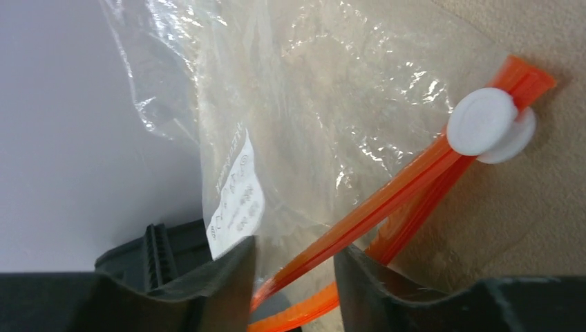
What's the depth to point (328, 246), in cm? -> 11.7 centimetres.
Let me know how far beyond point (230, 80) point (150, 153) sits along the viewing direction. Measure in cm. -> 26.1 centimetres.
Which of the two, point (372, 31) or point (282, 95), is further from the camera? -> Point (282, 95).
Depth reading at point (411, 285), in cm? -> 8.8 centimetres.
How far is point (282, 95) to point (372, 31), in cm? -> 7.6 centimetres.
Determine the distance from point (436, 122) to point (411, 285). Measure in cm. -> 5.1 centimetres.
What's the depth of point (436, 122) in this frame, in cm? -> 9.6 centimetres.
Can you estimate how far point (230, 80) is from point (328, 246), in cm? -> 16.0 centimetres.
